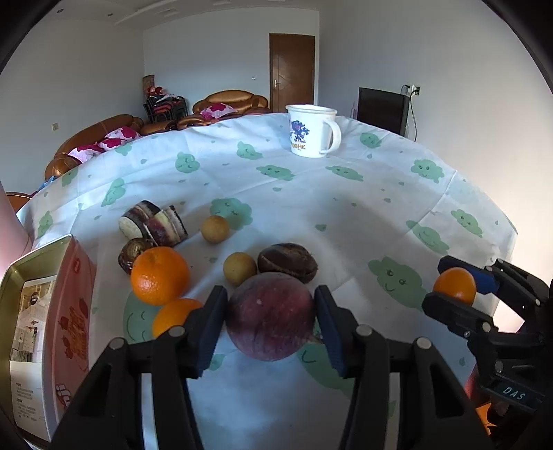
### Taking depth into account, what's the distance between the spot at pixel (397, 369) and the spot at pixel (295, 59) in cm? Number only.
456.0

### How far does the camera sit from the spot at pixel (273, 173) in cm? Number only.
31.4

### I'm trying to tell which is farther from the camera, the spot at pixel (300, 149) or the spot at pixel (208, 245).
spot at pixel (300, 149)

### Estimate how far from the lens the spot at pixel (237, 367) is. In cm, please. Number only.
11.2

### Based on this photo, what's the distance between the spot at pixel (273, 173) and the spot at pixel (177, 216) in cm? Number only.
17.8

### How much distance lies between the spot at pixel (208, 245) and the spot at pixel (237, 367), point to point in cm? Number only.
11.7

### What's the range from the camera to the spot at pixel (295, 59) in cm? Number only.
298.9

